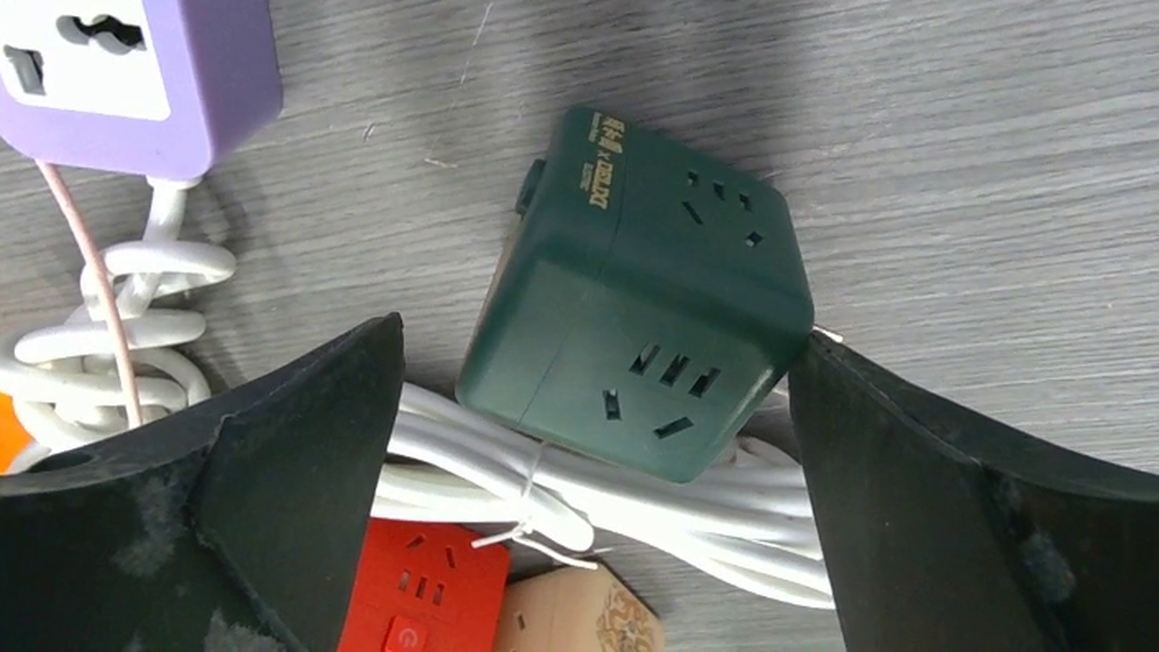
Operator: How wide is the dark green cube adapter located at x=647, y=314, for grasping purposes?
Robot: 2 inches
